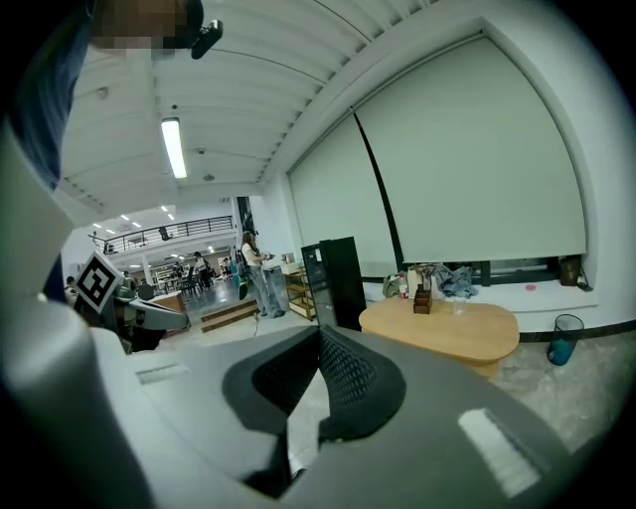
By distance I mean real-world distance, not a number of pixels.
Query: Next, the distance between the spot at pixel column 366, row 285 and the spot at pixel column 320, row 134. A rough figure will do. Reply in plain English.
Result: The estimated distance from the spot at pixel column 320, row 134 to the spot at pixel column 366, row 285 is 2.22 m.
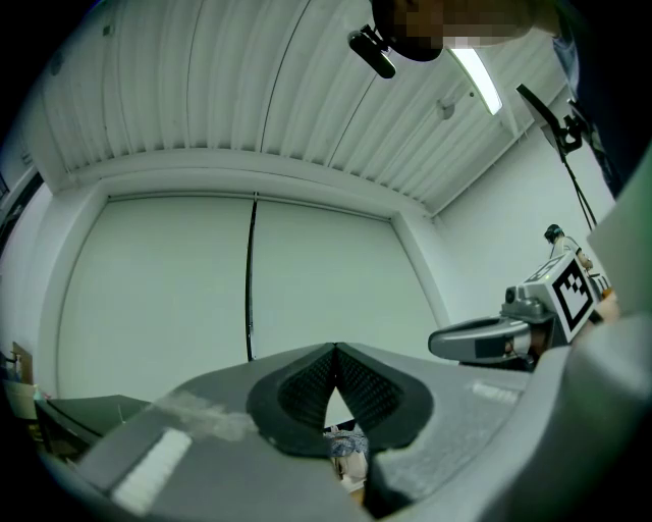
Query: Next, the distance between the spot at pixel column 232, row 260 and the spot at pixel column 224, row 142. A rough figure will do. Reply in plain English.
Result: The estimated distance from the spot at pixel column 224, row 142 to the spot at pixel column 232, row 260 is 1.16 m.
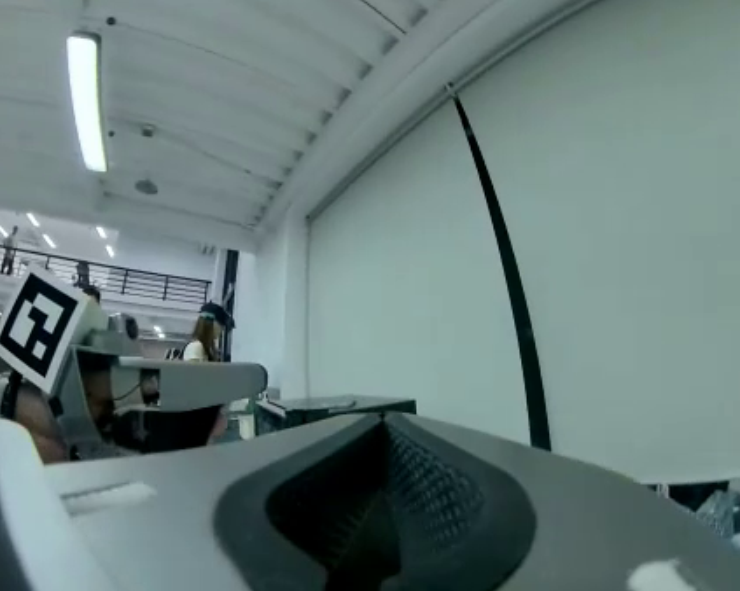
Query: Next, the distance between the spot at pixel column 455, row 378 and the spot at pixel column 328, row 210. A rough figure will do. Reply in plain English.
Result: The estimated distance from the spot at pixel column 328, row 210 to the spot at pixel column 455, row 378 is 1.75 m.
